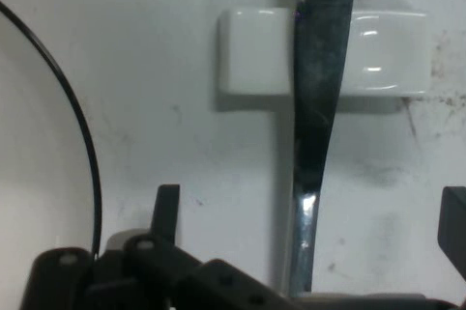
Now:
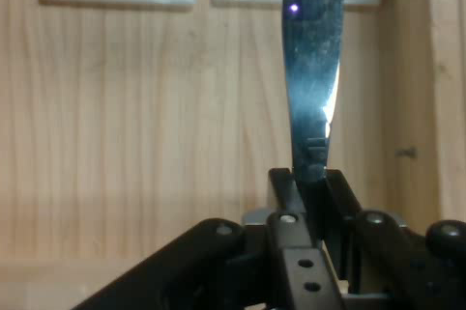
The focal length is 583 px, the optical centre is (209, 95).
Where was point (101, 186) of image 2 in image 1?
out of view
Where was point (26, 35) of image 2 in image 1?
out of view
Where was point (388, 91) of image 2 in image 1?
out of view
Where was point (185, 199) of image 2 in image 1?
out of view
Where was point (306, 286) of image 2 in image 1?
on the gripper
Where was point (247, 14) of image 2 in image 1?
out of view
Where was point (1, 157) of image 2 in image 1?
out of view
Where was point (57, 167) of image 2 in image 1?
out of view
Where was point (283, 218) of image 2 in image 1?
on the gripper
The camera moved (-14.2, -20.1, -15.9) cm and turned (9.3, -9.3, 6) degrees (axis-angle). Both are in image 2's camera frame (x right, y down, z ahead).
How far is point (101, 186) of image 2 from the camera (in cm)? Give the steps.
Match in image 1: out of view, so can't triangulate
Estimated depth ~ 40.0 cm
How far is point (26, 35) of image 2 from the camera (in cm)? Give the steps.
Match in image 1: out of view, so can't triangulate
Estimated depth ~ 41.8 cm
